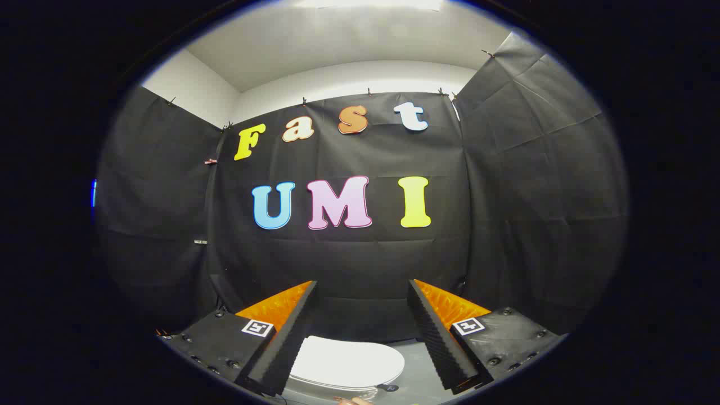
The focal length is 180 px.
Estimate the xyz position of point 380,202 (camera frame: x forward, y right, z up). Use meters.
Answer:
(0.998, 0.082, 0.046)

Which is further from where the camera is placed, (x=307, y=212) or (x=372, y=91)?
(x=372, y=91)

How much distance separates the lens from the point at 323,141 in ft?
3.675

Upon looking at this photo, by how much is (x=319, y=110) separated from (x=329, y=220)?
96.5 centimetres

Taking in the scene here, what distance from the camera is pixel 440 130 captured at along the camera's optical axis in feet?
3.397

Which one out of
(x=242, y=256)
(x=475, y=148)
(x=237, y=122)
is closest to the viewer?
(x=475, y=148)

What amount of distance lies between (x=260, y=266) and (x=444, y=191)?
4.148 ft

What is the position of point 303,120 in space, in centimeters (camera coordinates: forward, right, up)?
(118.3, -46.7, 77.4)

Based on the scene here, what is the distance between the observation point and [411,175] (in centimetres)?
100.6

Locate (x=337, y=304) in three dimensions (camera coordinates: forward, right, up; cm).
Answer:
(93.8, -16.4, -62.8)

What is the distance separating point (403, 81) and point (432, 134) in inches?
30.18

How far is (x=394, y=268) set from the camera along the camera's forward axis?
3.079 ft

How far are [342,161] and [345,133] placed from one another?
0.253m

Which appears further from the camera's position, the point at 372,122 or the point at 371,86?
the point at 371,86

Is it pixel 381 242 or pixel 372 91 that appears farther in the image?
pixel 372 91

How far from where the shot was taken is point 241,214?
1.095 metres

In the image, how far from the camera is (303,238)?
1.016 meters

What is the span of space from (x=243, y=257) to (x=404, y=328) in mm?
1193

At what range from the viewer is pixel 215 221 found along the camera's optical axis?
111.8 cm

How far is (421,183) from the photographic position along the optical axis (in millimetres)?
991

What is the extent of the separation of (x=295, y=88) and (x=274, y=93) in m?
0.257

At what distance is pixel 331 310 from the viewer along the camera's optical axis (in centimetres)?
93.5

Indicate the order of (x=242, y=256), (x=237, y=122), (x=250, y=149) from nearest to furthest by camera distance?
1. (x=242, y=256)
2. (x=250, y=149)
3. (x=237, y=122)
